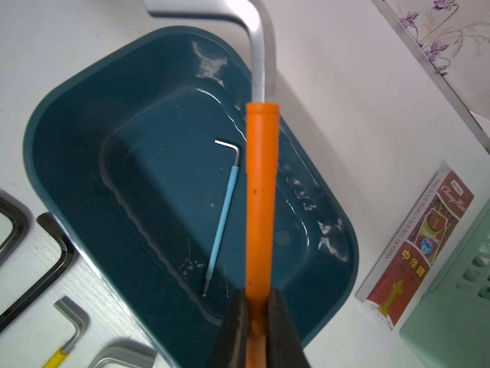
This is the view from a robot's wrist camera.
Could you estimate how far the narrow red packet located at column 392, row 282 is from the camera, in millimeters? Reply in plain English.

The narrow red packet located at column 392, row 282 lies at roughly 239 millimeters from the camera.

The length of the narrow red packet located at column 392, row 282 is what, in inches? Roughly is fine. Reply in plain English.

The physical length of the narrow red packet located at column 392, row 282 comes to roughly 8 inches.

